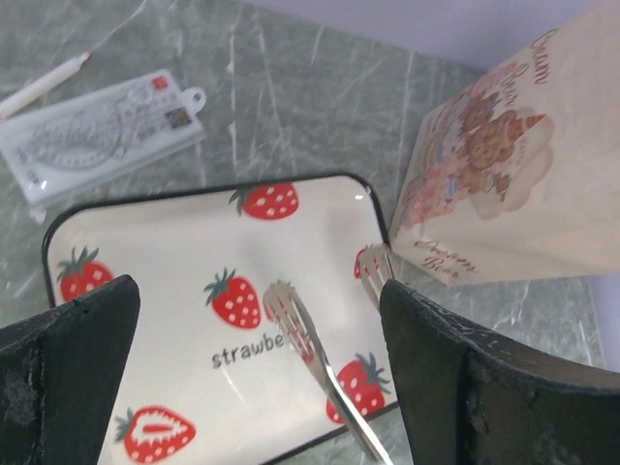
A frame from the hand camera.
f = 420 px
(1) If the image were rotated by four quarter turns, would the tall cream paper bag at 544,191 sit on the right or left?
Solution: right
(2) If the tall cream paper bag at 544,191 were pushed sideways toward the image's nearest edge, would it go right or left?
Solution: right
